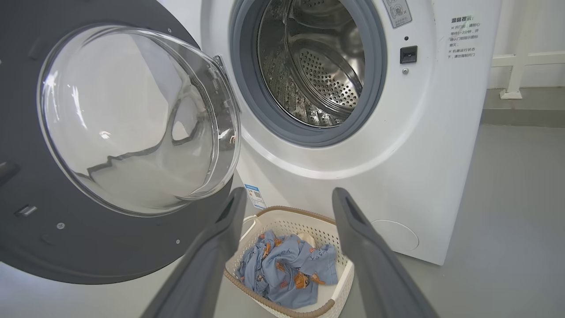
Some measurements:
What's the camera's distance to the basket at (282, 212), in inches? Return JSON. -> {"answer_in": 22.1}
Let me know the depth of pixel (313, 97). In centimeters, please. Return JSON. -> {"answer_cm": 66.6}
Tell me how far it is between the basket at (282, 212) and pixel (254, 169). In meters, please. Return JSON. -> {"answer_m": 0.147}
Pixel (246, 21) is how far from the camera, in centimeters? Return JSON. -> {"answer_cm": 40.4}
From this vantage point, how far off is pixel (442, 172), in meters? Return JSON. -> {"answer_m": 0.322}
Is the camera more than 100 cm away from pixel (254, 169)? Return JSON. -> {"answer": false}
